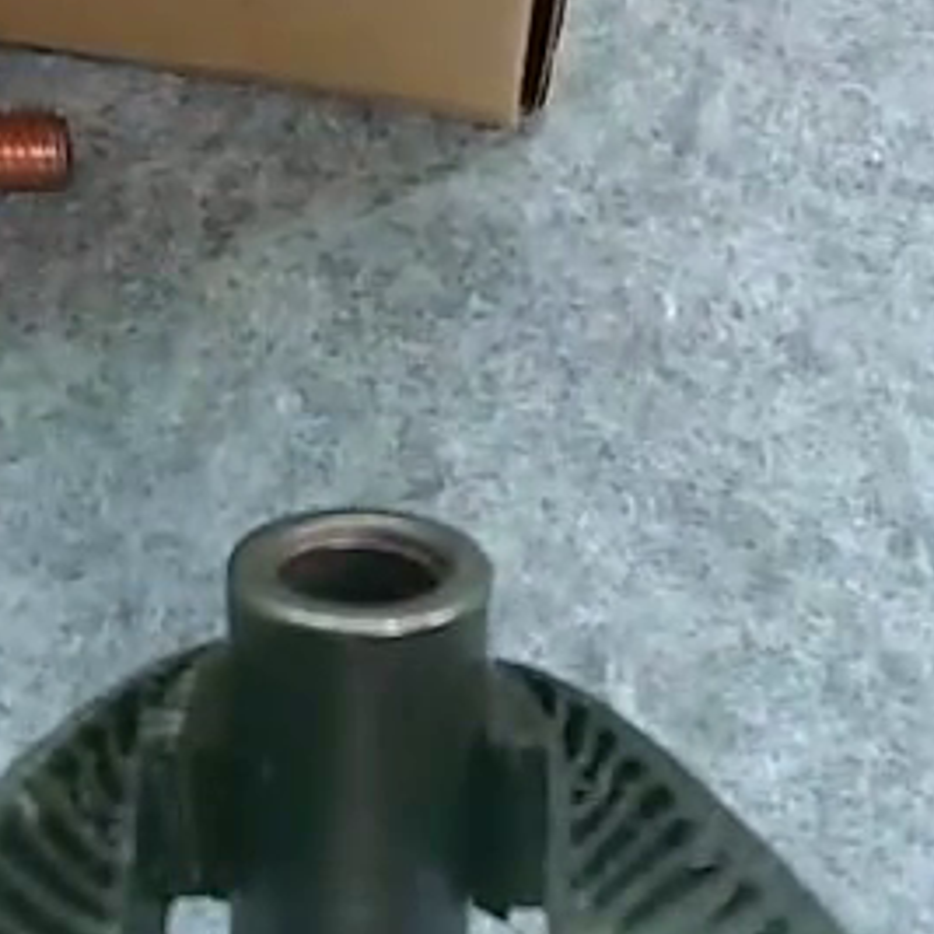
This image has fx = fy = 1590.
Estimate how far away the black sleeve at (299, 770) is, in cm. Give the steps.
Physical span ~ 2.1 cm
Opposite edges: (188, 766), (485, 778)
Span in the image = sqrt((485 - 188)**2 + (778 - 766)**2) = 297 px
Depth = focal length * physical span / span in the image = 1590 * 2.1 / 297 = 11.2 cm
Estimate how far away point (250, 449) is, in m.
0.17
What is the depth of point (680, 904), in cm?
9.7
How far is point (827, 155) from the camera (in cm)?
19.1
